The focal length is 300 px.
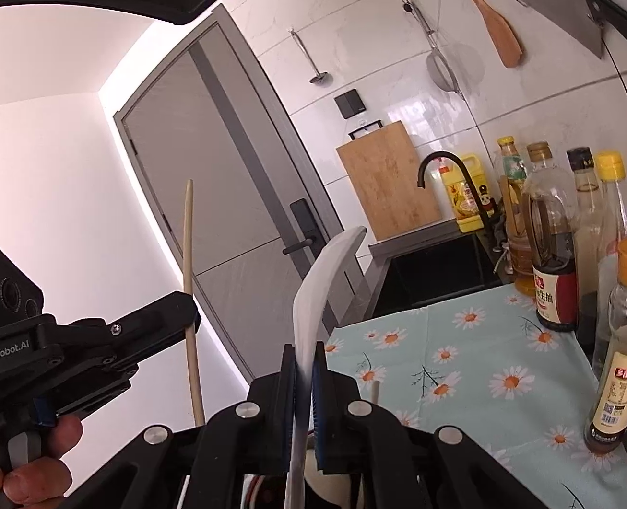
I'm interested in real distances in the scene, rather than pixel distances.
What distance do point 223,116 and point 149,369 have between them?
3.989ft

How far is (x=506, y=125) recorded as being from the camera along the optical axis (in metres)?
0.513

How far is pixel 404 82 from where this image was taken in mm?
831

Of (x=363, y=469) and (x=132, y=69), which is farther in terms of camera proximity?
(x=132, y=69)

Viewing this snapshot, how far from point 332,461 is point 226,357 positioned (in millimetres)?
1718

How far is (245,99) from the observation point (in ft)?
3.463

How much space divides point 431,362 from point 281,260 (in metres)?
0.931

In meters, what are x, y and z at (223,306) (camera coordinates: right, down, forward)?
(-0.472, 0.270, 1.484)

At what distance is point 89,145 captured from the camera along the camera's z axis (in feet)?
3.875

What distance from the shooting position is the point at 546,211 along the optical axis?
289 millimetres

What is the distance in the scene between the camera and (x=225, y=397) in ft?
4.928

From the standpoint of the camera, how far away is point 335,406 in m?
0.077

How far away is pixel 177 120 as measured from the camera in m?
1.193

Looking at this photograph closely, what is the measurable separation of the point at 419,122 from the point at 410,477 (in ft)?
3.316

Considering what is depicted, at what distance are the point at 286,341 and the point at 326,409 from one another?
1.408 meters

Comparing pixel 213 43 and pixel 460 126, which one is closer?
pixel 460 126

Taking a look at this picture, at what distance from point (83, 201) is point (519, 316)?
5.513 ft

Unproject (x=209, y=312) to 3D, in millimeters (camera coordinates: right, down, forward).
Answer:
(-572, 312, 1527)

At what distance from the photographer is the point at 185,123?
46.61 inches

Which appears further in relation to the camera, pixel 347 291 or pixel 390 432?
pixel 347 291

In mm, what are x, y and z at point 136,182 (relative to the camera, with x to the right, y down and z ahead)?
(-972, -422, 1386)

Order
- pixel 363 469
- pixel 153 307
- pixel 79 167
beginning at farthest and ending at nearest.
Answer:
pixel 79 167
pixel 153 307
pixel 363 469

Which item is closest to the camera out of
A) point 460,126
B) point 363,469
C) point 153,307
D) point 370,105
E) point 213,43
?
point 363,469
